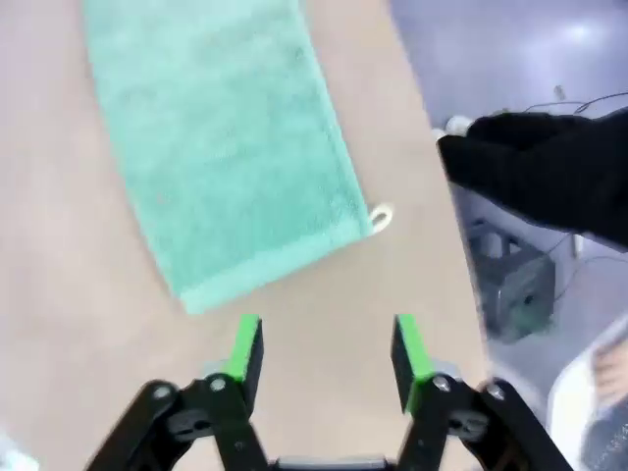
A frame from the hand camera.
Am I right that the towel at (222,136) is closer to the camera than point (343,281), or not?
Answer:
Yes
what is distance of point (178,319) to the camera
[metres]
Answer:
Close to 0.288 m.
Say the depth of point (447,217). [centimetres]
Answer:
Looks like 31.9 cm.
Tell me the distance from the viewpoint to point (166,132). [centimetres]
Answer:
25.0 cm or so.
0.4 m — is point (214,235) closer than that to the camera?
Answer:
Yes
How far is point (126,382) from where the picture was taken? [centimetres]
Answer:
I'd estimate 29.1 cm.
